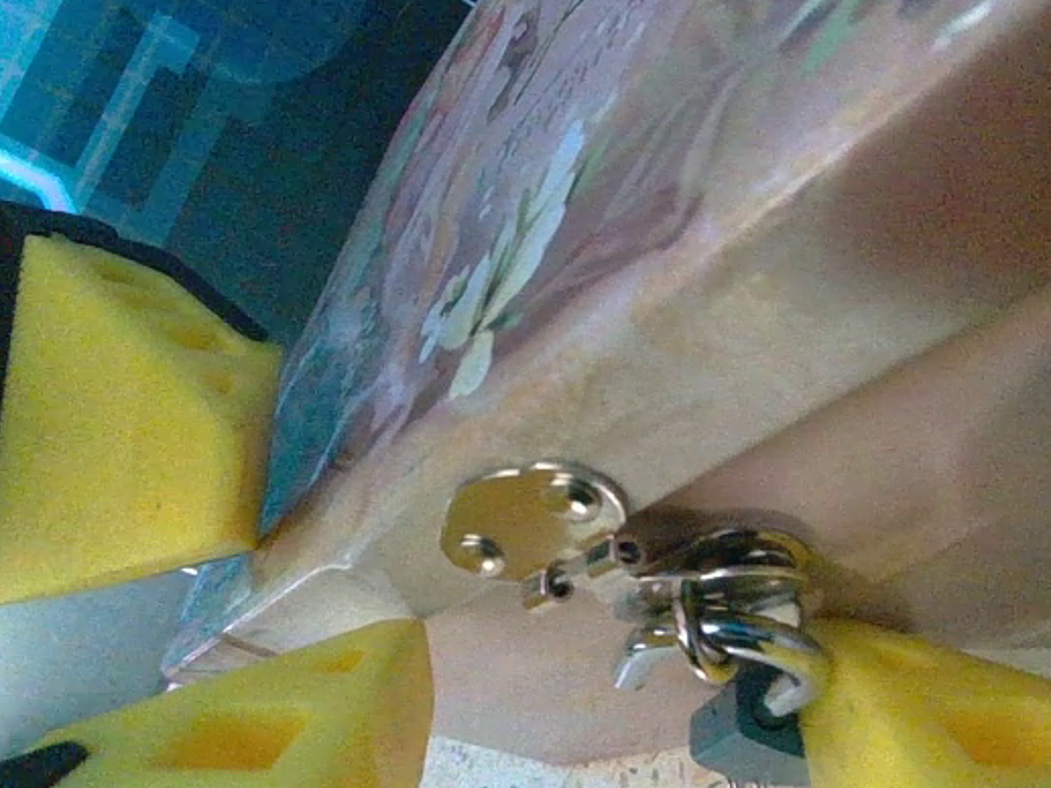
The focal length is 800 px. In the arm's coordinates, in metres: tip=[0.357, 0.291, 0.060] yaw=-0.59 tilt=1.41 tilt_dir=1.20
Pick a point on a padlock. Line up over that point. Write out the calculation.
Padlock: pixel (736, 732)
Spot straight below the gripper: (612, 658)
Error right in the image ≈ 0.008 m
Error up in the image ≈ -0.009 m
Image right, in the arm's axes = (cos(yaw), sin(yaw)) = (cos(-0.59), sin(-0.59)) = (0.831, -0.556)
Image up, in the arm's axes = (-sin(yaw), cos(yaw)) = (0.556, 0.831)
Move = error right × image right + error up × image up = 0.008 × (0.831, -0.556) + (-0.009) × (0.556, 0.831) = (0.002, -0.012) m
Target = tip + move = (0.357, 0.291) + (0.002, -0.012) = (0.359, 0.279) m
Distance to move = √(0.002² + (-0.012)²) = 0.012 m
Lined up already (within 0.02 m)? 0.012 < 0.02, so yes
